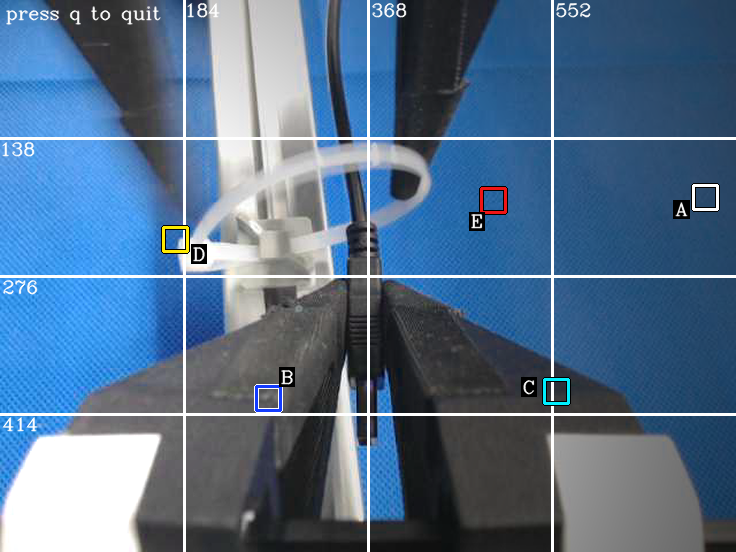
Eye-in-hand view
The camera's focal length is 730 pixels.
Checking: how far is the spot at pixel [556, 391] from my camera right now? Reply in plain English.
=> It's 0.075m away.
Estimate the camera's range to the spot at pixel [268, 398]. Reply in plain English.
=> Close to 0.075m.
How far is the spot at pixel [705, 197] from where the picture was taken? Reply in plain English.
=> It's 0.244m away.
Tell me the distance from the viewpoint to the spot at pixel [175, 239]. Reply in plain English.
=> Approximately 0.222m.
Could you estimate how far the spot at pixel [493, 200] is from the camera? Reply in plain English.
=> Around 0.238m.
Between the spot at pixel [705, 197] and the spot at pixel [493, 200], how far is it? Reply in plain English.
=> ~0.072m
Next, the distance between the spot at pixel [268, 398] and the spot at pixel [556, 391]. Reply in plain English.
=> Just about 0.029m.
